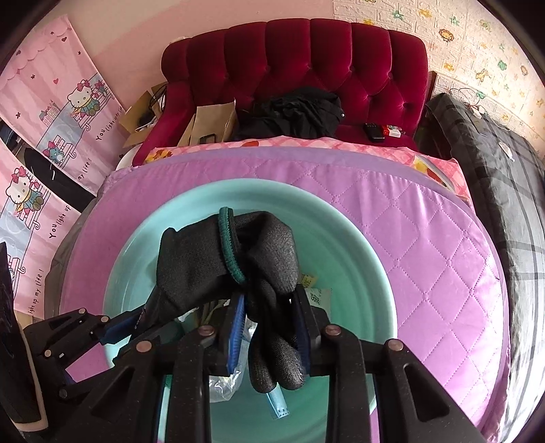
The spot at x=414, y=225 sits 231 mm from the camera.
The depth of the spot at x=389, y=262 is 223 mm.
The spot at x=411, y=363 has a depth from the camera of 52 mm.
